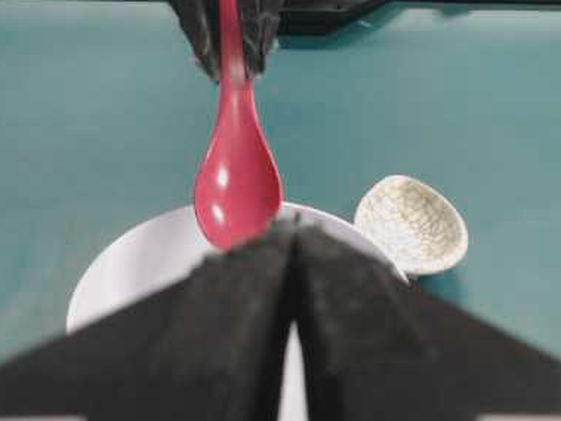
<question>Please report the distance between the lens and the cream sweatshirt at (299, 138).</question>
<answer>I don't see a cream sweatshirt.</answer>
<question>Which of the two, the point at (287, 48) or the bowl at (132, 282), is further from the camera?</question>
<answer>The point at (287, 48).</answer>
